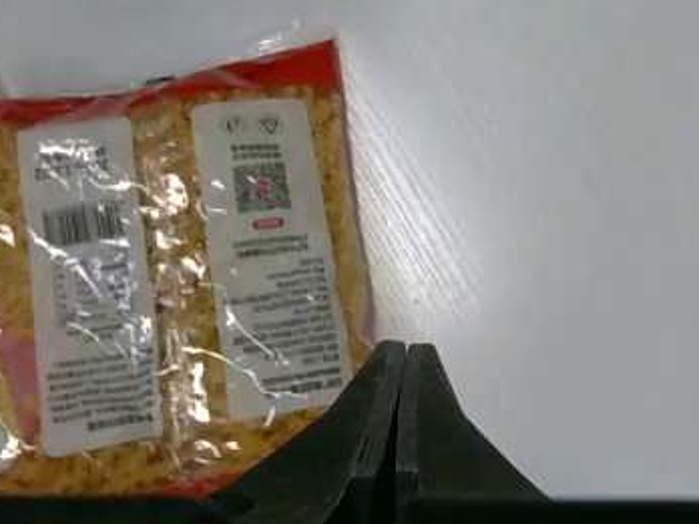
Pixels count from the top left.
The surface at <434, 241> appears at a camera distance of 0.38 m.
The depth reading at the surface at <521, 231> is 0.37 m.
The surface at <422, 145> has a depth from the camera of 0.39 m.
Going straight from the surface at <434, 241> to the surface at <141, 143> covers 0.14 m.
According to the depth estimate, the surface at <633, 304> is 0.36 m from the camera.
